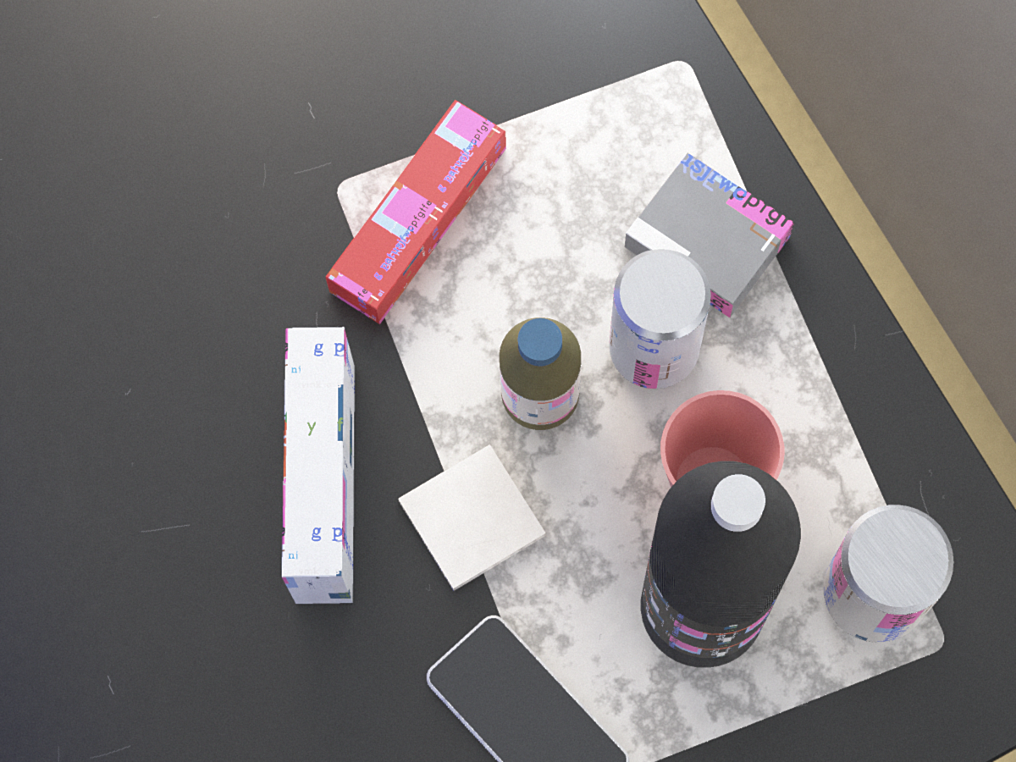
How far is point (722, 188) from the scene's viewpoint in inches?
65.13

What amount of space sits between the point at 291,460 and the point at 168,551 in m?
0.140

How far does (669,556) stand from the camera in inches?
53.63

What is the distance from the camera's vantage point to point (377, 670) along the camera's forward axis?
1586mm

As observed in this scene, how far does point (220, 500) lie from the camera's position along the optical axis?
1624 mm

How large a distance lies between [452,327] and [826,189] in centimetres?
107.1

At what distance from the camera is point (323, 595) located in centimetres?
157.4

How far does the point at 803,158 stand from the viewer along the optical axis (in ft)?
8.668

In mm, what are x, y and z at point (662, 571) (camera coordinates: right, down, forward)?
(95, 117, 1390)

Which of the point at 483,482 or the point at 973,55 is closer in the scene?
the point at 483,482

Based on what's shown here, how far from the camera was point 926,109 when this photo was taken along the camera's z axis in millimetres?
2293

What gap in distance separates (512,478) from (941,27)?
78.3cm

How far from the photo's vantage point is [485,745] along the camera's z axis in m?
1.562

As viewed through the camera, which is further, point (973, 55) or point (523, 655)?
point (973, 55)

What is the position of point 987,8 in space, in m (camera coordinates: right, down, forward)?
(0.431, -0.334, 2.032)

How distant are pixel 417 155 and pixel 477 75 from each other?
0.097m
